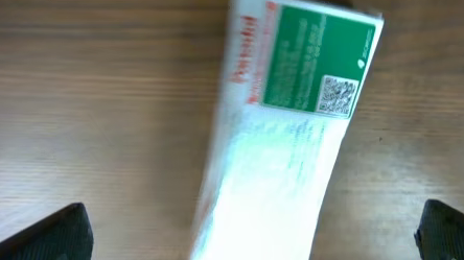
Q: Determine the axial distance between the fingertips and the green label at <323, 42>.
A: 4.1 centimeters.
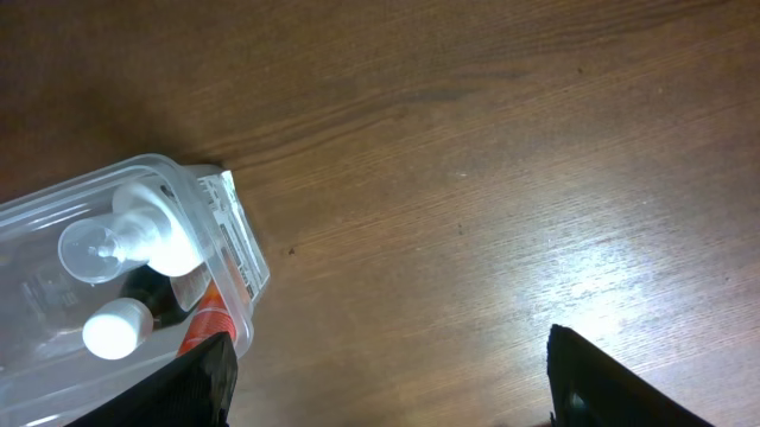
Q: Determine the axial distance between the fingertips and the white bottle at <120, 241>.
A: 8.6 centimeters.
